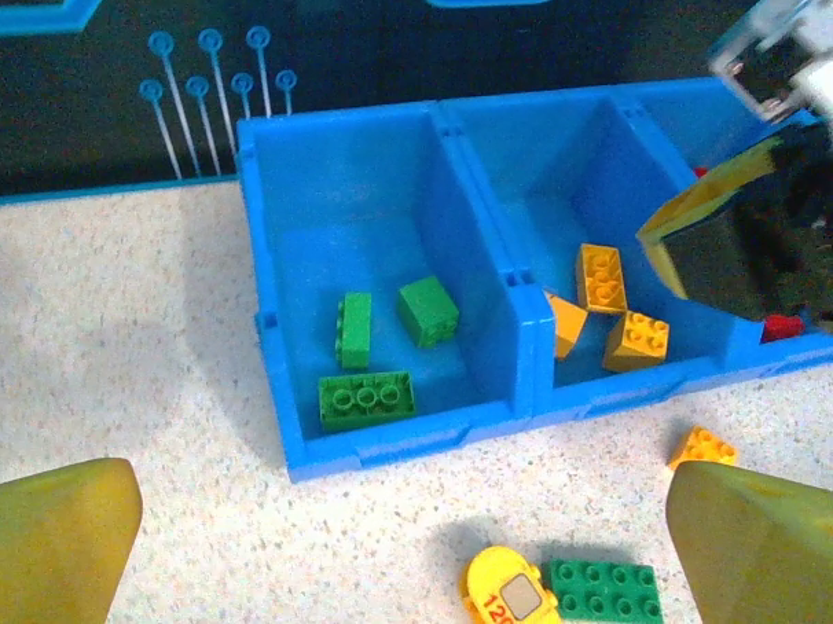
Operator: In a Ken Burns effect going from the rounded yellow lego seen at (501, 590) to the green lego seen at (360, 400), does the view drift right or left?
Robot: left
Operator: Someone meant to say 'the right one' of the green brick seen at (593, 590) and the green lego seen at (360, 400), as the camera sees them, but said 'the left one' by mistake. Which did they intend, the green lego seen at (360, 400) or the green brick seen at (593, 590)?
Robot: the green brick
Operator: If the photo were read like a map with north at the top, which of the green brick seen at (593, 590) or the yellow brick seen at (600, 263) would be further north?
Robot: the yellow brick
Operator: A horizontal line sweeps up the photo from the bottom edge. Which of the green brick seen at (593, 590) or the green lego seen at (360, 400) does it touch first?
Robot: the green brick
